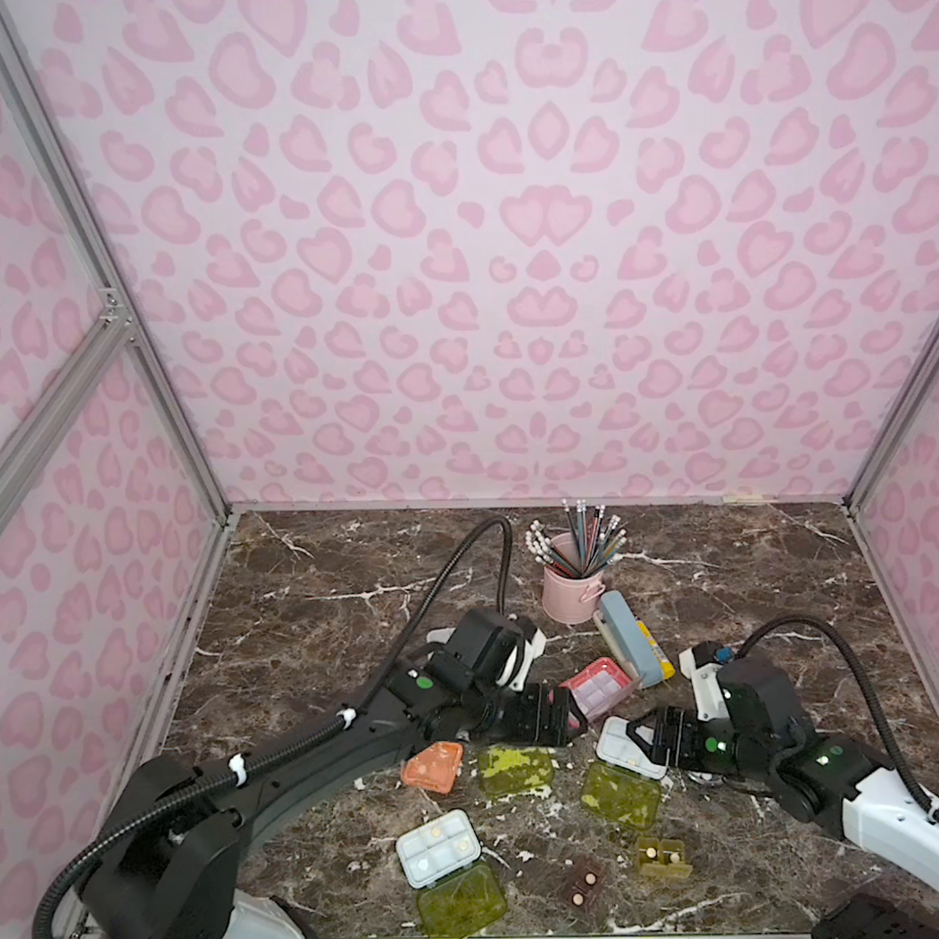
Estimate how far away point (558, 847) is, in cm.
85.0
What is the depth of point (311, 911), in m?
0.805
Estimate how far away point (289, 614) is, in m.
1.086
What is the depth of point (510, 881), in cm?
82.5
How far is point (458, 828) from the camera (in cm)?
86.0
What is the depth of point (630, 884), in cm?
82.1
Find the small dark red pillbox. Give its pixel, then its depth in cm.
(585, 881), 81.7 cm
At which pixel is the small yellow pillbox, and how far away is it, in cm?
(663, 860), 82.4 cm
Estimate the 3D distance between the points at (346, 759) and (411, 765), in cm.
40.0
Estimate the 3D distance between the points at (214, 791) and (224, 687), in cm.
58.9
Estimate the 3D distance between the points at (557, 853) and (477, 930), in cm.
13.1
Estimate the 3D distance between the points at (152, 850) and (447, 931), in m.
0.437
